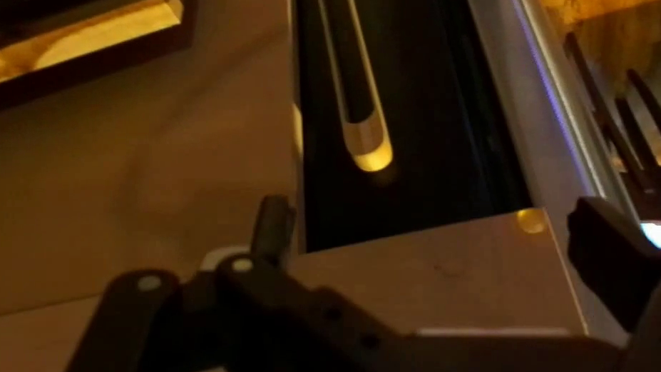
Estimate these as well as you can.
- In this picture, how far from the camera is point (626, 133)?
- approximately 234 centimetres
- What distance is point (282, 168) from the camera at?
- approximately 33 centimetres
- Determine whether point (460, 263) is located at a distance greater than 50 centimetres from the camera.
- no
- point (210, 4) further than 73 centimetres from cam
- no
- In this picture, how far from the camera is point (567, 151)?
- approximately 30 centimetres
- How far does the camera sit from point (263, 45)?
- approximately 39 centimetres
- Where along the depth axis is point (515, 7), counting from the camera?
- approximately 36 centimetres
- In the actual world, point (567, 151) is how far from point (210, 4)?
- approximately 31 centimetres
